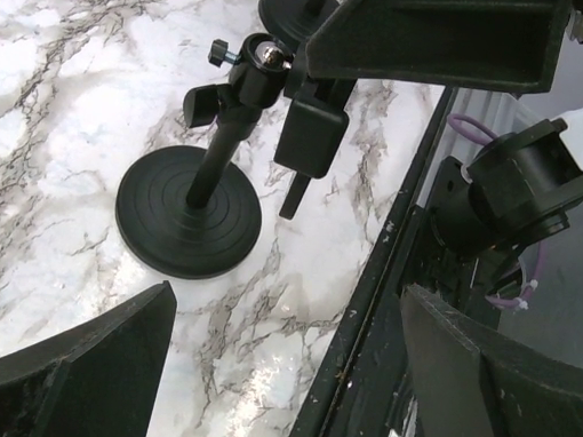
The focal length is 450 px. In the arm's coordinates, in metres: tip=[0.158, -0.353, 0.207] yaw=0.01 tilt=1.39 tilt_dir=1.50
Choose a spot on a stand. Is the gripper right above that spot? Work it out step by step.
Stand: at (186, 206)
Spot straight below the gripper: (181, 390)
Gap right in the image ≈ -0.018 m
Gap up in the image ≈ 0.127 m
Image right, in the arm's axes = (cos(yaw), sin(yaw)) = (cos(0.01), sin(0.01)) = (1.000, 0.010)
Image up, in the arm's axes = (-sin(yaw), cos(yaw)) = (-0.010, 1.000)
Move = gap right × image right + gap up × image up = -0.018 × (1.000, 0.010) + 0.127 × (-0.010, 1.000) = (-0.019, 0.127) m
New position = tip + move = (0.158, -0.353) + (-0.019, 0.127) = (0.139, -0.226) m
Length of the move = √((-0.019)² + 0.127²) = 0.128 m
Lined up (within 0.02 m)? 0.128 ≥ 0.02, so no
